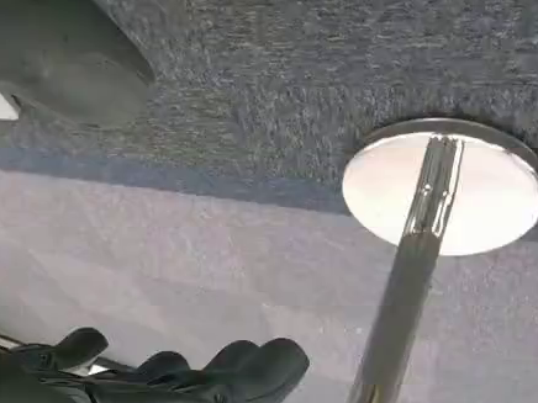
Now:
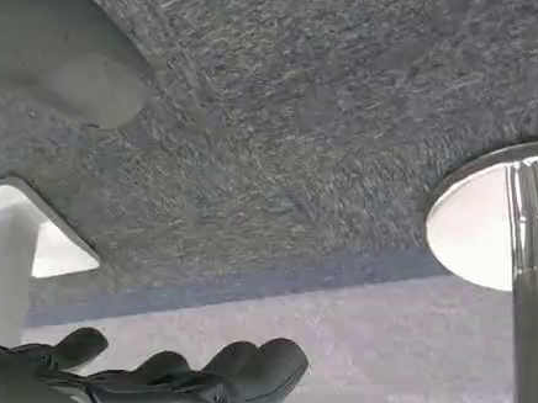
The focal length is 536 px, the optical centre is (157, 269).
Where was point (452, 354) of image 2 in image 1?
[328, 282]
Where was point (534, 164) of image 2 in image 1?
[455, 141]
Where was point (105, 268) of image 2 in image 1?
[24, 121]
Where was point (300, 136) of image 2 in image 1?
[257, 46]
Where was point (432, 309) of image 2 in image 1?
[325, 241]
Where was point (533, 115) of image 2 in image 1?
[473, 94]
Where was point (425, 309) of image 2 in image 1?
[319, 240]
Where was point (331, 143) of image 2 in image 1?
[284, 63]
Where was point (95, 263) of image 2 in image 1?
[15, 115]
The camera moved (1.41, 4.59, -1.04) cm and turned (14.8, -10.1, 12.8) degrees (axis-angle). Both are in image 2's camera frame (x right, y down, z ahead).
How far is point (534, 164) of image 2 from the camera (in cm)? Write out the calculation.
Match in image 1: (455, 141)
Lens distortion: too large to triangulate
Estimated depth ≈ 75.0 cm
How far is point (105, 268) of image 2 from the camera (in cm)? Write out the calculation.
Match in image 1: (24, 121)
Lens distortion: small
With the camera's turn undone = (24, 121) rotated by (-14.8, 10.1, -12.8) degrees = (111, 285)
Shift in y = 285 - 268 = 17 px
Pixels from centre = 285 - 269 = 16 px
Depth = (focal length · move down - pixels from centre · move ahead) / shift = (536 · 4.59 - 16 · (-1.04)) / 17 = (2460.24 - (-16.64)) / 17 = 2476.88 / 17 = 145.7 cm
